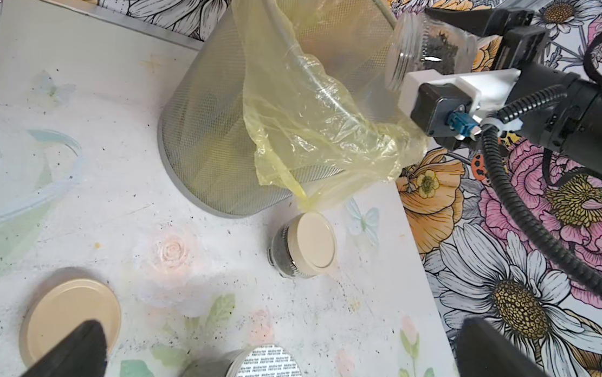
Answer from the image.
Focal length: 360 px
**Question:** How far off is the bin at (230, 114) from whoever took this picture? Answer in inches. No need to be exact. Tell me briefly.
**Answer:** Along the camera's viewing axis, the bin at (230, 114) is 15 in out.

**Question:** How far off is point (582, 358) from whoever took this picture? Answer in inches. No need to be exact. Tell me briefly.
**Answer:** Along the camera's viewing axis, point (582, 358) is 27 in out.

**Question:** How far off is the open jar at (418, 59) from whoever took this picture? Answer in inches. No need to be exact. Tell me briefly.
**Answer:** Along the camera's viewing axis, the open jar at (418, 59) is 15 in out.

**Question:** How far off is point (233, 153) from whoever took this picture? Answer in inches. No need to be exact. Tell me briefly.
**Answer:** Along the camera's viewing axis, point (233, 153) is 16 in out.

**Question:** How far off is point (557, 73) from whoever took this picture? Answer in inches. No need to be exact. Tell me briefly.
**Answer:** Along the camera's viewing axis, point (557, 73) is 12 in out.

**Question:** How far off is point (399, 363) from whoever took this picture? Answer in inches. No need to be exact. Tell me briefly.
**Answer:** Along the camera's viewing axis, point (399, 363) is 26 in out.

